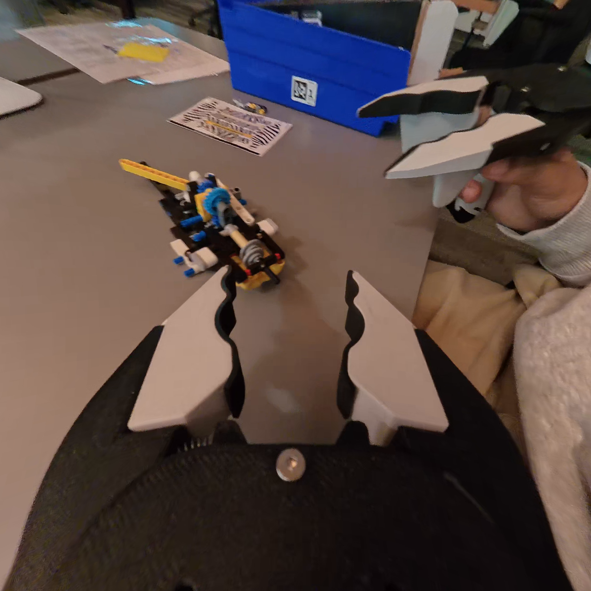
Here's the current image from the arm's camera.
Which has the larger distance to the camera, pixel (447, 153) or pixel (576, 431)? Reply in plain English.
Pixel (447, 153) is farther.
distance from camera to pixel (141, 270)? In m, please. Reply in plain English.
0.206 metres from the camera.
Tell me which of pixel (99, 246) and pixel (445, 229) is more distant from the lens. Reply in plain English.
Pixel (445, 229) is more distant.
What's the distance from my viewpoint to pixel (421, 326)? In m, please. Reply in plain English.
About 0.231 metres from the camera.
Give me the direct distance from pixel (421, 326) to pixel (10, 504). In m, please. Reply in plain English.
That's roughly 0.290 metres.
